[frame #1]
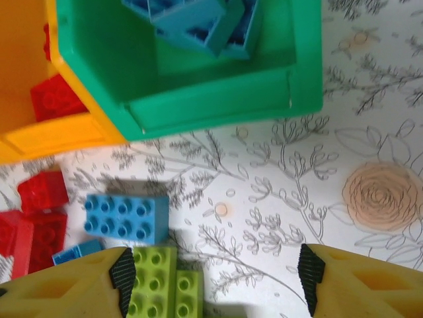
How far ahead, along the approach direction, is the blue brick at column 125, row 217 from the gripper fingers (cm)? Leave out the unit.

8.1

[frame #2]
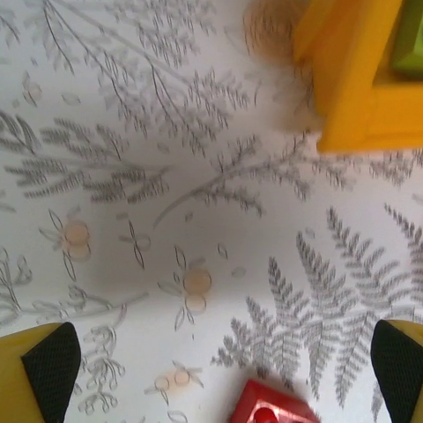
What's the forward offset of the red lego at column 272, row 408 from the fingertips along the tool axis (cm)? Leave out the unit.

2.1

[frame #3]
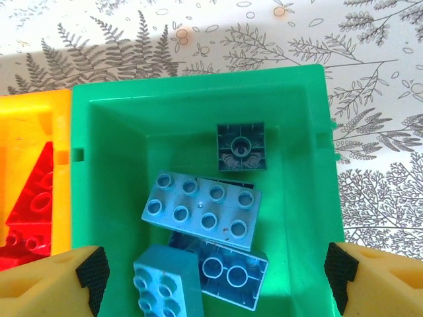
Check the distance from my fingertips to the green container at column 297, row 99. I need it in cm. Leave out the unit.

8.2

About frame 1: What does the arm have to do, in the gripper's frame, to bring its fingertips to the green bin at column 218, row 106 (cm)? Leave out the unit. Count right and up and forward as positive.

[0.2, 3.8, 7.0]

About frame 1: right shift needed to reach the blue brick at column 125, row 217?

No.

